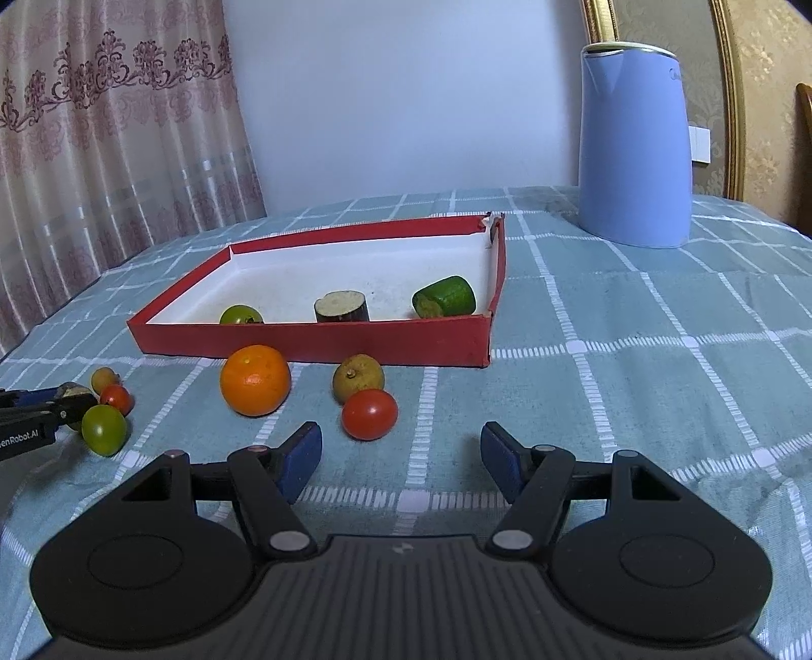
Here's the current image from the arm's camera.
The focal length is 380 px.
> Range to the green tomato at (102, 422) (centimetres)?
18.5 cm.
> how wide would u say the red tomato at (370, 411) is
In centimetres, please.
2.7 cm.
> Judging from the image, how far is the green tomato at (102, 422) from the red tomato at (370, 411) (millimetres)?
179 mm.
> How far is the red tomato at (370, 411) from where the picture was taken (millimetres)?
178 mm.
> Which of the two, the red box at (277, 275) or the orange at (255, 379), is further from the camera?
The red box.
